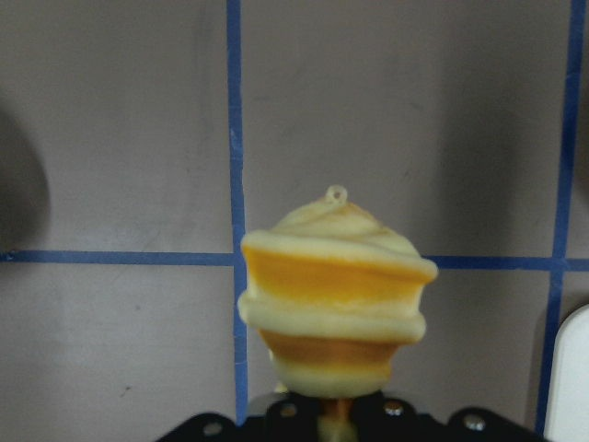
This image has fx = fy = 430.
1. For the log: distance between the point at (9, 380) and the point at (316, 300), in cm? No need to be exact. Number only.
35
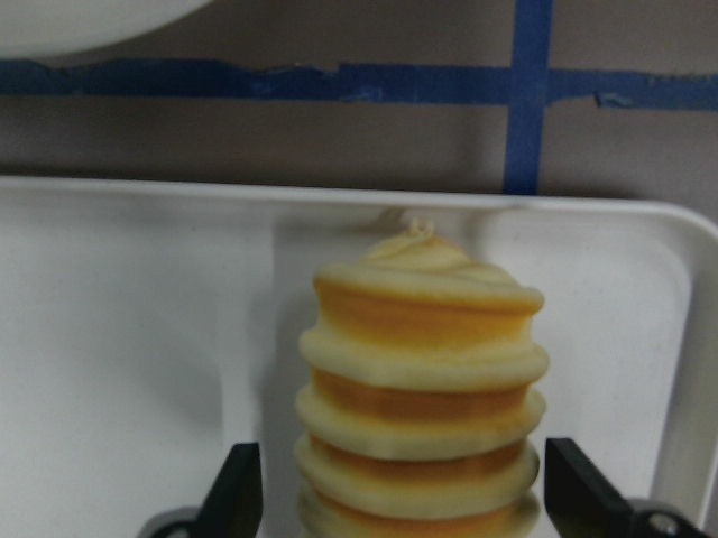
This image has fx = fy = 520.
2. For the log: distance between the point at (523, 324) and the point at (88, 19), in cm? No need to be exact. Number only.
12
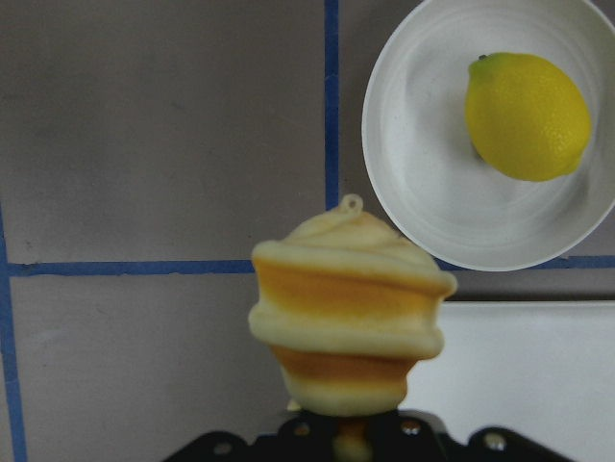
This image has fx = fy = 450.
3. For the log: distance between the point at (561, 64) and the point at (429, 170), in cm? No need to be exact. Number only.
12
